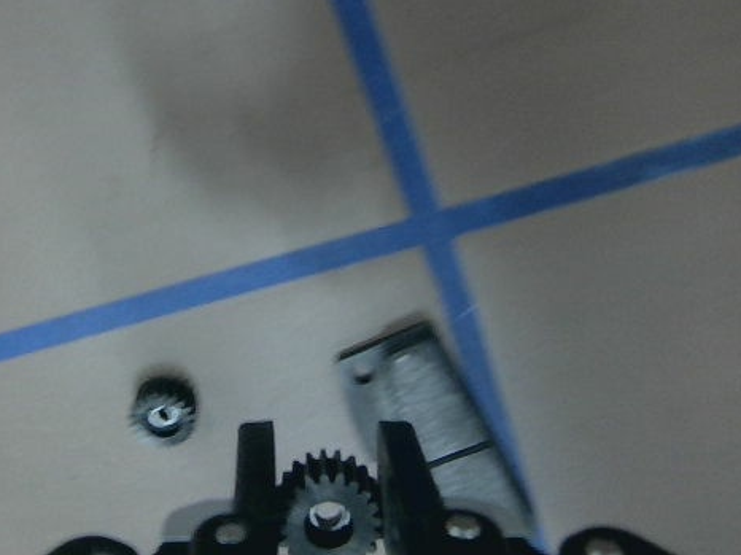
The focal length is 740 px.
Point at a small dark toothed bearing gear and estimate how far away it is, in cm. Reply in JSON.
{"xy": [329, 493], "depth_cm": 15.2}
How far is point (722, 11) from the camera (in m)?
0.205
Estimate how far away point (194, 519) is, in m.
0.268
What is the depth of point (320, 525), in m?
0.156
